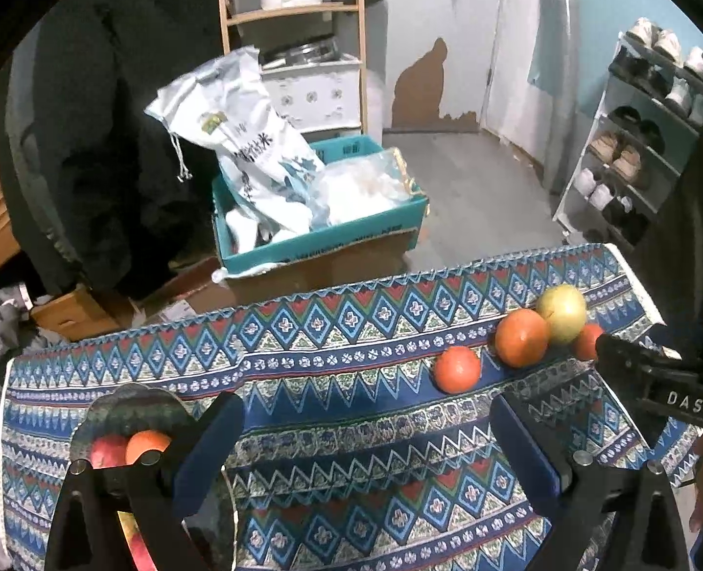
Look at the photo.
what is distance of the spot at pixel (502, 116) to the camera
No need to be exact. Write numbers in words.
Fifty-five inches
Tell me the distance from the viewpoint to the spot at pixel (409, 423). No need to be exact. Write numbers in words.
Ten inches
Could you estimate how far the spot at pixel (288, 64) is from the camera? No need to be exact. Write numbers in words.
Twenty-two inches
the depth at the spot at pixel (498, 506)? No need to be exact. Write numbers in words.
Eight inches
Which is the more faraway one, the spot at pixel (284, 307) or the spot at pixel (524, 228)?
The spot at pixel (524, 228)
